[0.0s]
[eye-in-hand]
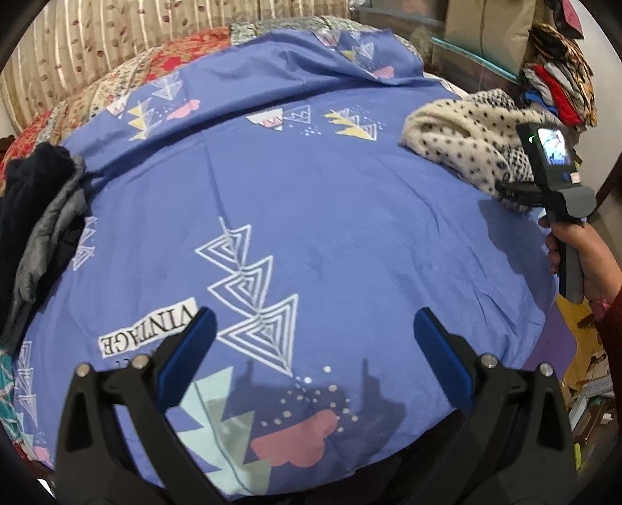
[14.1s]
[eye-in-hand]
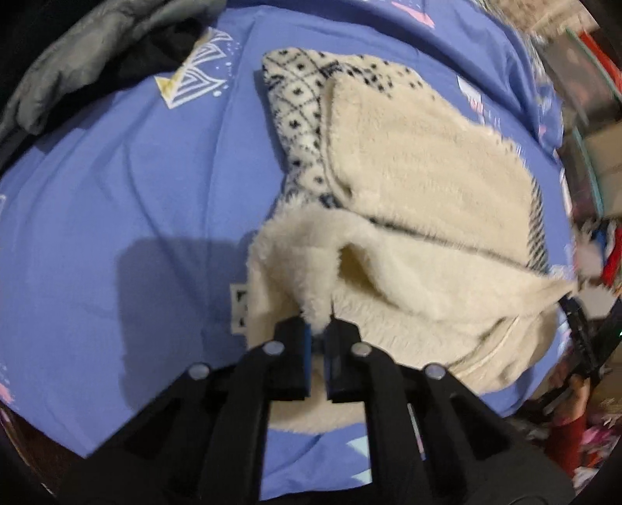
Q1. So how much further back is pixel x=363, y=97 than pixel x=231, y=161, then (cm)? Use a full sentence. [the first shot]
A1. From the viewpoint, pixel x=363, y=97 is farther than pixel x=231, y=161 by approximately 11.0 centimetres.

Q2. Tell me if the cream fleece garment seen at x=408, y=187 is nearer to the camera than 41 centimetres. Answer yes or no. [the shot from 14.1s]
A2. Yes

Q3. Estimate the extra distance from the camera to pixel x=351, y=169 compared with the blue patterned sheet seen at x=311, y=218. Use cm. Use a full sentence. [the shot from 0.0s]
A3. Pixel x=351, y=169 sits deeper in the scene than the blue patterned sheet seen at x=311, y=218, by 5.2 centimetres.

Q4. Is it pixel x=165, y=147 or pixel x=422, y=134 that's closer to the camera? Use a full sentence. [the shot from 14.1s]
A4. Of the two, pixel x=165, y=147 and pixel x=422, y=134, the one nearest the camera is pixel x=165, y=147.

